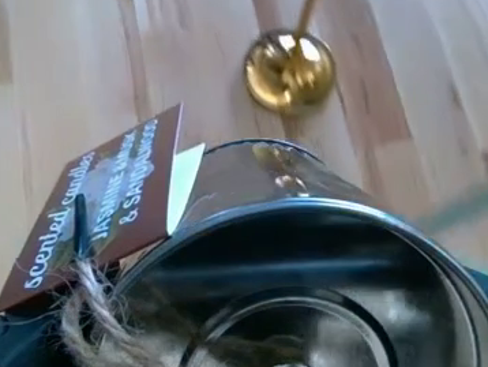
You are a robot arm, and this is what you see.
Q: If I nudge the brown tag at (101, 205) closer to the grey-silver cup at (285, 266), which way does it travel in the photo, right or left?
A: right
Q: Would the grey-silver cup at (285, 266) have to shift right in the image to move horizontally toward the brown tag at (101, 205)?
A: no
